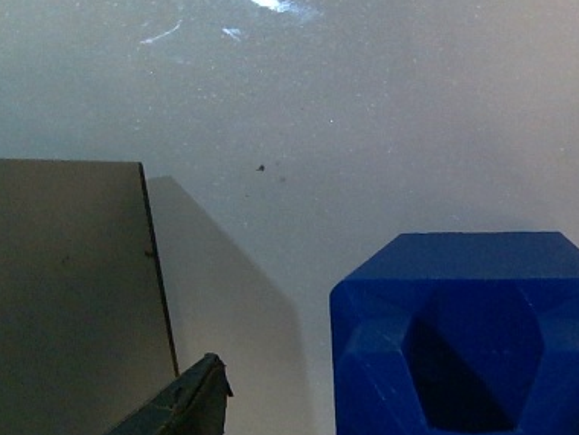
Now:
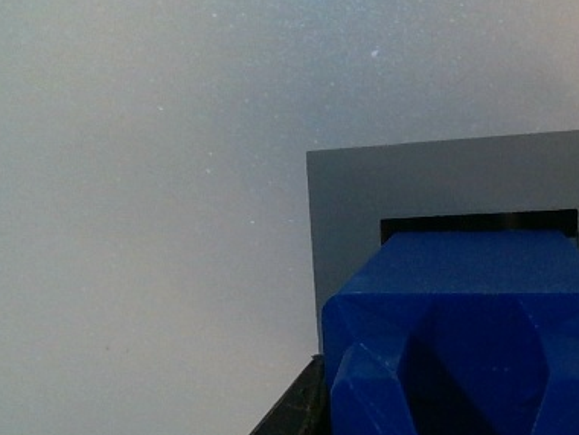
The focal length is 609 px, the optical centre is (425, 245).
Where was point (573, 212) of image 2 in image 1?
moved
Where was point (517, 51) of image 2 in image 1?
out of view
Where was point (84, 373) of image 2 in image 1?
out of view
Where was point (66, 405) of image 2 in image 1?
out of view
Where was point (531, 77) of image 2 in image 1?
[17, 74]
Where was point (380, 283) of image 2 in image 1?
on the gripper
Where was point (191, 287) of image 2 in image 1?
out of view
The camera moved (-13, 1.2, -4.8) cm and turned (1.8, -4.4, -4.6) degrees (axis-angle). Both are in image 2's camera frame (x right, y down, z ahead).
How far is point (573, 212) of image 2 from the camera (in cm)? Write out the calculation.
Same point in image 1: it moved, so can't triangulate
Estimated depth: about 14.2 cm
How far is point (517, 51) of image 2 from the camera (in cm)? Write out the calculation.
Same point in image 1: out of view, so can't triangulate
Estimated depth: about 21.8 cm
